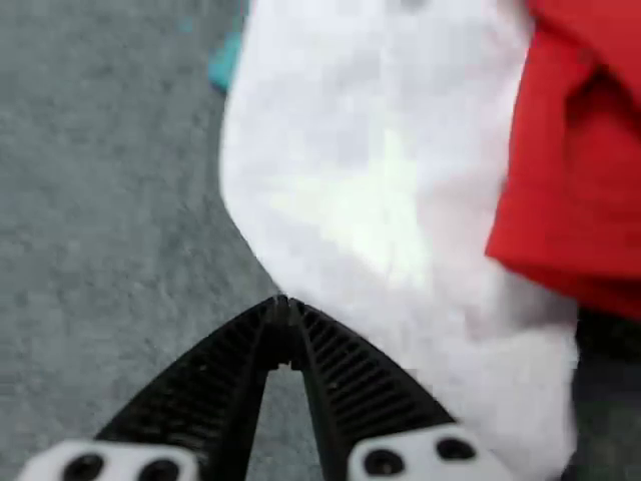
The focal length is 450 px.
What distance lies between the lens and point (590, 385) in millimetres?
161

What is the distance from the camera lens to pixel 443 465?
0.071 metres

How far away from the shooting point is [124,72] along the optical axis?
240mm

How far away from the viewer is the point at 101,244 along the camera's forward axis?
218mm

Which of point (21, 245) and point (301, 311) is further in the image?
point (21, 245)

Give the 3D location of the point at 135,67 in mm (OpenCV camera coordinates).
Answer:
(-90, -88, 240)

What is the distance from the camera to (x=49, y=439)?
0.195 m

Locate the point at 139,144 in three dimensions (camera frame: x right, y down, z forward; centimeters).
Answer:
(-8.4, -4.5, 22.7)

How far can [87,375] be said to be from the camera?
0.200 metres

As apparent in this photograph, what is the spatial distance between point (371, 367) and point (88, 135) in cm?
20.1

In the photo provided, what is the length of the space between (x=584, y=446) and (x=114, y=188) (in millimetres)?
223

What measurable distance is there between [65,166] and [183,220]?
0.072 meters

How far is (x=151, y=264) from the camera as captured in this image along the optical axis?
21.0 centimetres

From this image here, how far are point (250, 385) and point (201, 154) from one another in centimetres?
14.7

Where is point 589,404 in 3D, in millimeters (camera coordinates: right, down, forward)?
(99, 59, 160)

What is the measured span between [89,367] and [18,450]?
4.6 cm

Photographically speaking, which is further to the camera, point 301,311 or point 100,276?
point 100,276

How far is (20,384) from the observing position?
205 mm

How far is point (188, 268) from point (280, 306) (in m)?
0.094

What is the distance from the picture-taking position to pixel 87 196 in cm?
22.5
